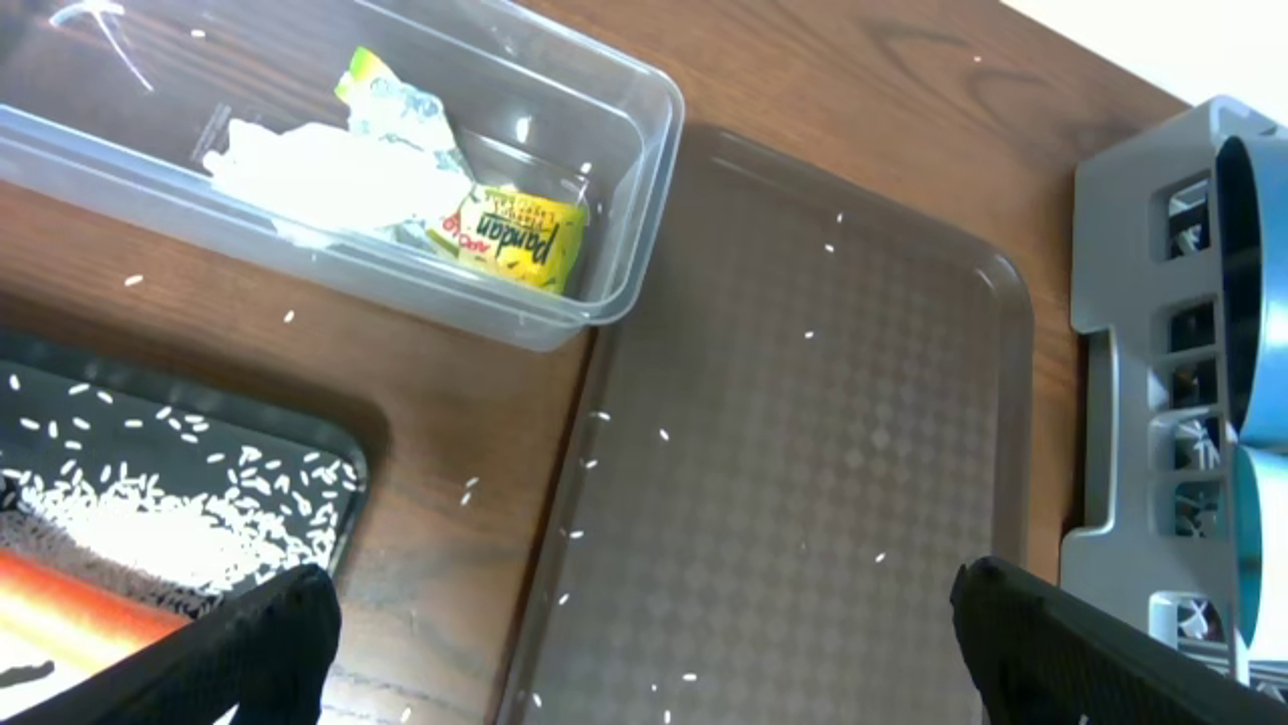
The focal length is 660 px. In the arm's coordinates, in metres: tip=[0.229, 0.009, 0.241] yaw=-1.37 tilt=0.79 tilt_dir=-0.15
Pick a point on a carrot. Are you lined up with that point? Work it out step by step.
Carrot: at (83, 623)
Where the gripper would land if lowered straight down: (477, 560)
Error right in the image ≈ -0.148 m
Error up in the image ≈ -0.023 m
Image right, in the arm's axes = (cos(yaw), sin(yaw)) = (cos(-1.37), sin(-1.37)) = (0.199, -0.980)
Image up, in the arm's axes = (-sin(yaw), cos(yaw)) = (0.980, 0.199)
Move = error right * image right + error up * image up = -0.148 * (0.199, -0.980) + (-0.023) * (0.980, 0.199) = (-0.052, 0.140) m
Goal = tip + move = (0.229, 0.009) + (-0.052, 0.140) = (0.177, 0.149) m
Length of the move = sqrt((-0.052)^2 + 0.140^2) = 0.149 m
Lined up (within 0.02 m)? 0.149 >= 0.02, so no
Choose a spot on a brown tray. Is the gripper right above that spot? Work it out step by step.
Brown tray: at (793, 476)
Where the gripper would land if lowered straight down: (477, 560)
Error right in the image ≈ 0.177 m
Error up in the image ≈ 0.049 m
Image right, in the arm's axes = (cos(yaw), sin(yaw)) = (cos(-1.37), sin(-1.37)) = (0.199, -0.980)
Image up, in the arm's axes = (-sin(yaw), cos(yaw)) = (0.980, 0.199)
Move = error right * image right + error up * image up = 0.177 * (0.199, -0.980) + 0.049 * (0.980, 0.199) = (0.083, -0.164) m
Goal = tip + move = (0.229, 0.009) + (0.083, -0.164) = (0.312, -0.155) m
Length of the move = sqrt(0.083^2 + (-0.164)^2) = 0.184 m
Lined up (within 0.02 m)? 0.184 >= 0.02, so no
